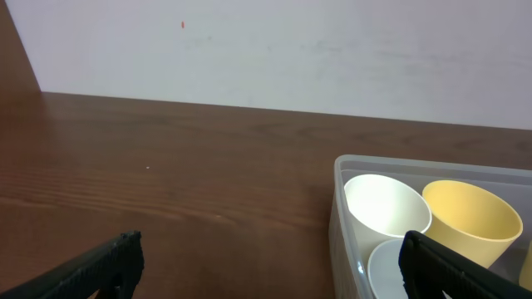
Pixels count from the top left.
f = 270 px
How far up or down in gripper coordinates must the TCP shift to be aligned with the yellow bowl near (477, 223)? 10.3 cm down
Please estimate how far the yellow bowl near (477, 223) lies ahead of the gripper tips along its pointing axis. roughly 12.7 cm
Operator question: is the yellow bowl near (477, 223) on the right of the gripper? yes
